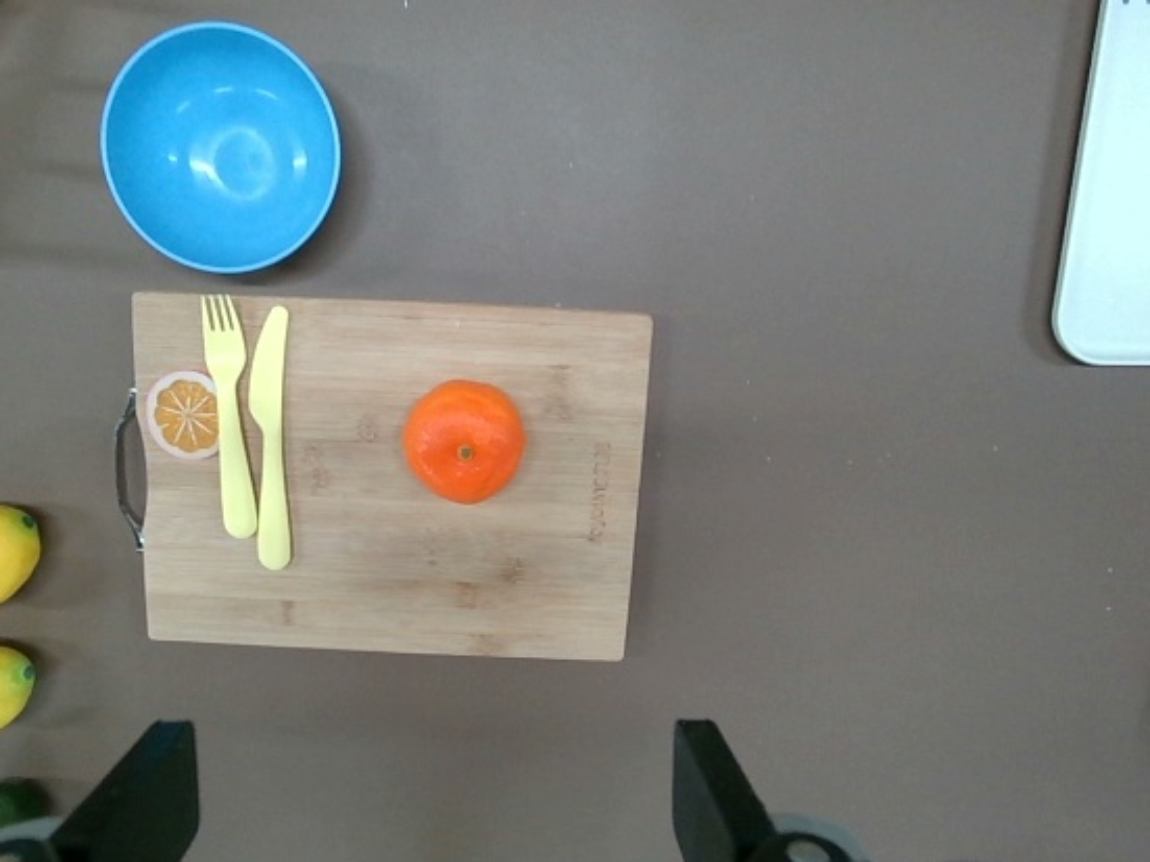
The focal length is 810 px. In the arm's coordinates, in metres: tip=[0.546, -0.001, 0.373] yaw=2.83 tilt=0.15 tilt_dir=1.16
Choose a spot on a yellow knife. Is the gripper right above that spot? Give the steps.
Yellow knife: pixel (270, 349)
Going straight down, the gripper lands at: (478, 413)
Offset right in the picture ≈ -0.134 m
Offset up in the picture ≈ 0.032 m
Picture right, in the arm's axes = (cos(yaw), sin(yaw)) = (cos(2.83), sin(2.83)) = (-0.952, 0.307)
Picture up, in the arm's axes = (-sin(yaw), cos(yaw)) = (-0.307, -0.952)
Move = offset right * picture right + offset up * picture up = -0.134 * (-0.952, 0.307) + 0.032 * (-0.307, -0.952) = (0.118, -0.072) m
New position = tip + move = (0.546, -0.001) + (0.118, -0.072) = (0.664, -0.073) m
Length of the move = sqrt(0.118^2 + (-0.072)^2) = 0.138 m
Lined up (within 0.02 m)? 0.138 >= 0.02, so no
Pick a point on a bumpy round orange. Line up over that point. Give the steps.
Bumpy round orange: pixel (466, 439)
Going straight down, the gripper lands at: (478, 413)
Offset right in the picture ≈ -0.007 m
Offset up in the picture ≈ -0.014 m
Picture right, in the arm's axes = (cos(yaw), sin(yaw)) = (cos(2.83), sin(2.83)) = (-0.952, 0.307)
Picture up, in the arm's axes = (-sin(yaw), cos(yaw)) = (-0.307, -0.952)
Move = offset right * picture right + offset up * picture up = -0.007 * (-0.952, 0.307) + (-0.014) * (-0.307, -0.952) = (0.011, 0.011) m
New position = tip + move = (0.546, -0.001) + (0.011, 0.011) = (0.557, 0.010) m
Length of the move = sqrt(0.011^2 + 0.011^2) = 0.016 m
Lined up to begin with (within 0.02 m)? 0.016 < 0.02, so yes
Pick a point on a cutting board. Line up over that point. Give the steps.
Cutting board: pixel (401, 570)
Going straight down, the gripper lands at: (478, 413)
Offset right in the picture ≈ -0.055 m
Offset up in the picture ≈ -0.119 m
Picture right, in the arm's axes = (cos(yaw), sin(yaw)) = (cos(2.83), sin(2.83)) = (-0.952, 0.307)
Picture up, in the arm's axes = (-sin(yaw), cos(yaw)) = (-0.307, -0.952)
Move = offset right * picture right + offset up * picture up = -0.055 * (-0.952, 0.307) + (-0.119) * (-0.307, -0.952) = (0.089, 0.096) m
New position = tip + move = (0.546, -0.001) + (0.089, 0.096) = (0.635, 0.095) m
Length of the move = sqrt(0.089^2 + 0.096^2) = 0.131 m
Lined up to begin with (within 0.02 m)? 0.131 >= 0.02, so no
